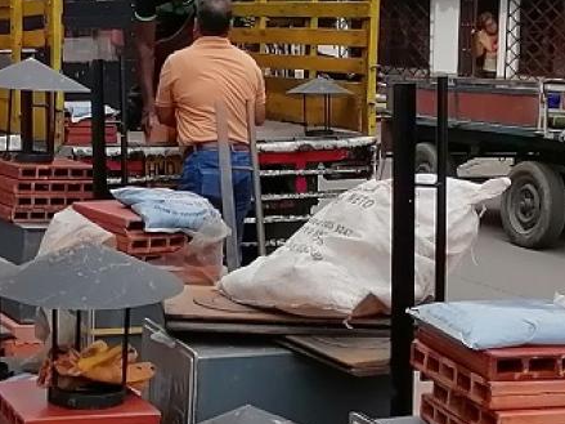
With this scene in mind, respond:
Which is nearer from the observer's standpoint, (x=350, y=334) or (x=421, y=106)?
(x=350, y=334)

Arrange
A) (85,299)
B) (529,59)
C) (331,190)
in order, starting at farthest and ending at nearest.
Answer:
(529,59) → (331,190) → (85,299)

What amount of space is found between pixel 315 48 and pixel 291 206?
1.53 metres

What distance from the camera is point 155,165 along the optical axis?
7.30m

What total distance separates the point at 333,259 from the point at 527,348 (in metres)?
1.05

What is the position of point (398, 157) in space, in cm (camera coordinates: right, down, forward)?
(31, -14, 366)

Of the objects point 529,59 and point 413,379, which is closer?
point 413,379

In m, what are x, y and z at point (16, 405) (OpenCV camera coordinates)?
(-0.65, 0.47, 3.31)

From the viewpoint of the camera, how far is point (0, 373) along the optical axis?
165 inches

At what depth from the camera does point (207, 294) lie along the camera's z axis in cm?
431

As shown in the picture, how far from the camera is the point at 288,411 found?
384 cm

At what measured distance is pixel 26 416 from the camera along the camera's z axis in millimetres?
3180

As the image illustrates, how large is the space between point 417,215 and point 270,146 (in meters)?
3.75

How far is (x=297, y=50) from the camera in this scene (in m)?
9.58

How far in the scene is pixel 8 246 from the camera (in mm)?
6114

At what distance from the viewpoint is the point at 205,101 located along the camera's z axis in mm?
6690

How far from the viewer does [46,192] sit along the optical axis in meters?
6.11

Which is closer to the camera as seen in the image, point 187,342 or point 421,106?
point 187,342

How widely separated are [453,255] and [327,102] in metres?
4.73

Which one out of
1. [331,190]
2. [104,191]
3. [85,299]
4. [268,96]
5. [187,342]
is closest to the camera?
[85,299]

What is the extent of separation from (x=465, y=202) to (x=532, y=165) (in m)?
6.60

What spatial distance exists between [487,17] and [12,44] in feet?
28.8

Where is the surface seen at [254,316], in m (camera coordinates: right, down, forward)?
(-0.08, 0.30, 3.97)
